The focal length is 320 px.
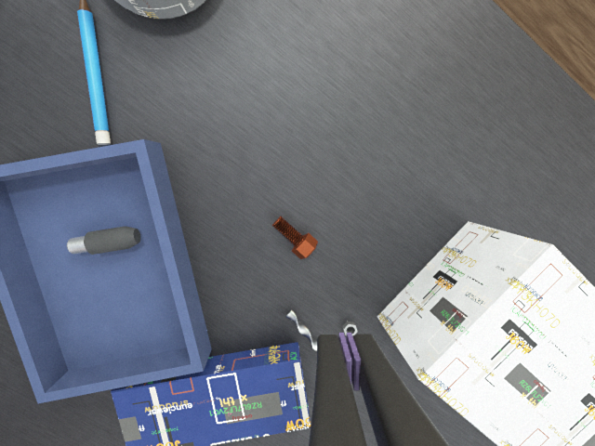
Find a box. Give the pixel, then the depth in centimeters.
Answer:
[503,337], 17.0 centimeters

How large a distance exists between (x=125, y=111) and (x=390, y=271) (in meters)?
0.218

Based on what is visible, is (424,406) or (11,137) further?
(424,406)

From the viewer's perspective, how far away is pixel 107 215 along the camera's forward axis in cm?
22.0

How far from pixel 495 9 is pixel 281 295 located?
0.812 feet

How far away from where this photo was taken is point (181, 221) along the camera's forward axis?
0.743 feet

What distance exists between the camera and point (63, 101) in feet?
0.687

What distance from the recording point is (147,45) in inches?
8.14

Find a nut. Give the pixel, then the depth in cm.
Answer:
[348,325], 24.1 cm

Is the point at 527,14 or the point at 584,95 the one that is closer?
the point at 584,95

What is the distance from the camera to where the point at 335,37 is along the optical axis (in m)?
0.212

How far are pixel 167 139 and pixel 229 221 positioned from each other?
2.72 inches

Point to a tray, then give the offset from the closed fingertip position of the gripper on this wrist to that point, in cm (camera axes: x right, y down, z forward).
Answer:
[100, 295], offset (-15.7, 1.3, 12.8)

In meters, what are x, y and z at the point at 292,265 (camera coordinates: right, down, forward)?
(-0.004, 0.031, 0.236)

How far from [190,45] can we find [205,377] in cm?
22.4

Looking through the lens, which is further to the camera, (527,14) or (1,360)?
(527,14)

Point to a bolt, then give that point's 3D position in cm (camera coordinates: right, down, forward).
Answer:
(299, 240), at (0.2, 1.2, 22.1)

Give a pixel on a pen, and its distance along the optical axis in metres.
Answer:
(93, 73), 0.201 metres

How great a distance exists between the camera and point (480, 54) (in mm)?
219

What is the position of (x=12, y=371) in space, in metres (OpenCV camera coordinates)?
(-0.213, 0.111, 0.238)

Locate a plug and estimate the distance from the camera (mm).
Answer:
[105, 241], 207 mm

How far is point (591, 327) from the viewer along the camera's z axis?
0.172 metres

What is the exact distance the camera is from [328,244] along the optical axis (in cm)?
23.5
